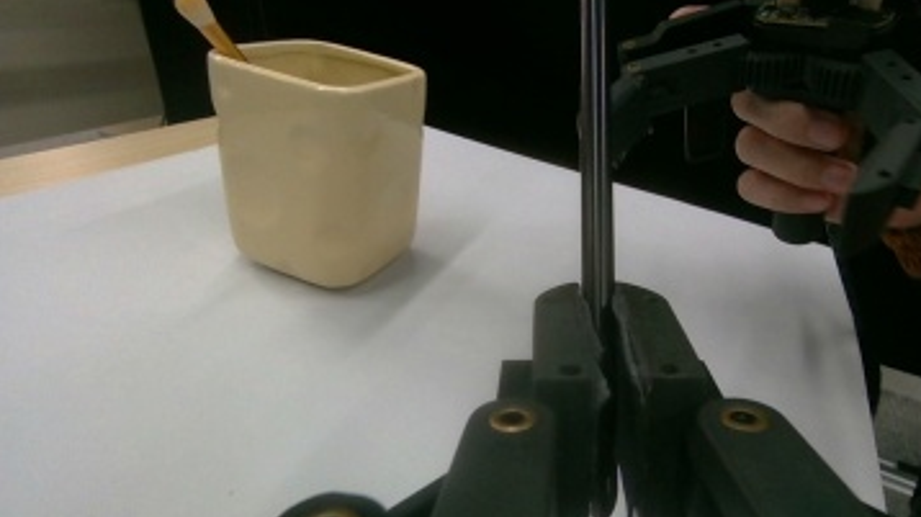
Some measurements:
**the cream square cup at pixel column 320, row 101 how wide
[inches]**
3.8 inches

